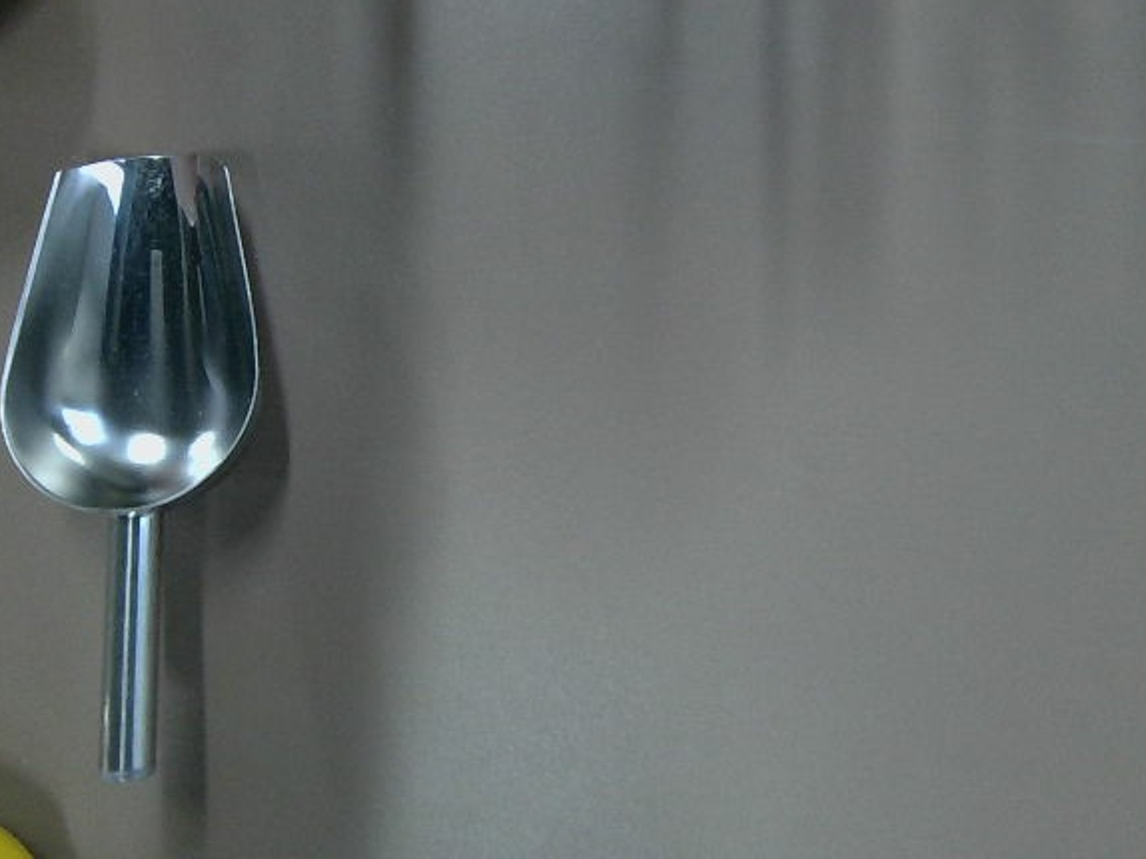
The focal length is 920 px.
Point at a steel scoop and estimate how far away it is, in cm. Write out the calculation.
Pixel: (132, 358)
Endpoints: (3, 427), (204, 481)
Size in pixels = sqrt((204 - 3)**2 + (481 - 427)**2) = 208 px
Actual size ~ 7.6 cm
Depth = focal length * actual size / size in pixels = 920 * 7.6 / 208 = 33.6 cm
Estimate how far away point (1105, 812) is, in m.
0.380
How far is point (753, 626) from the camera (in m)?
0.383
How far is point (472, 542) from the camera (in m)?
0.384
